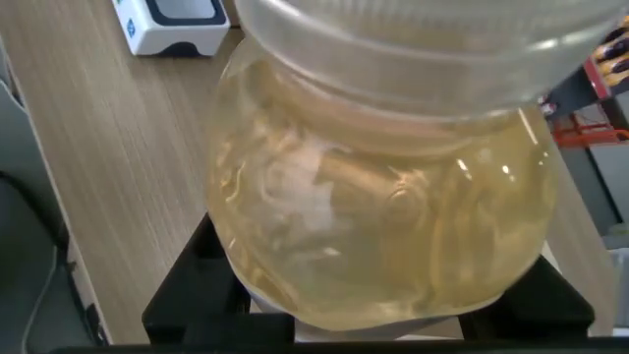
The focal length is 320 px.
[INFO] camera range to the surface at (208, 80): 426 mm
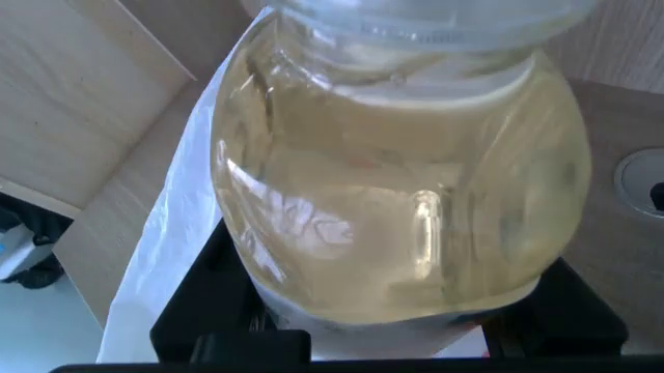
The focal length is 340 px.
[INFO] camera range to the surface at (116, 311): 208 mm
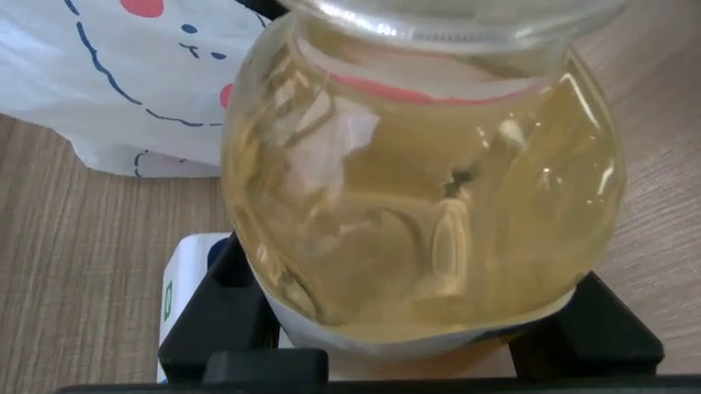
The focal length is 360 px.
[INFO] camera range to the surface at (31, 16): 148 mm
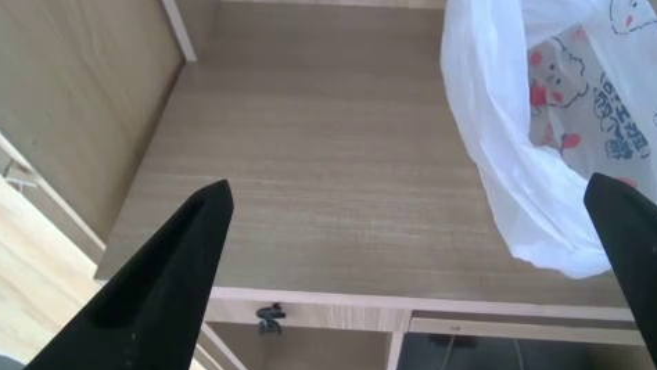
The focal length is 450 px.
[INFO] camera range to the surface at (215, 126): 544 mm
